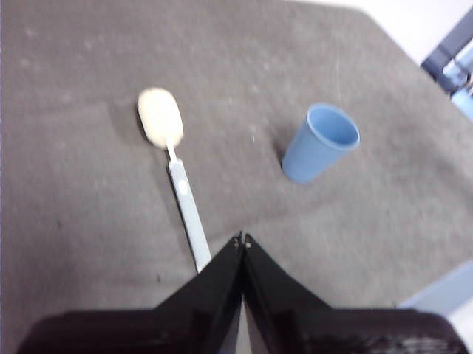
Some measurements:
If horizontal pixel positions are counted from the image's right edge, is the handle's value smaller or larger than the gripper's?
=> larger
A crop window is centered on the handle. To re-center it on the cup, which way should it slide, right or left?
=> right
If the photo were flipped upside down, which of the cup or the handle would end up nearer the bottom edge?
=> the cup
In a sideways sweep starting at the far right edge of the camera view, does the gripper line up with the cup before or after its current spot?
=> before
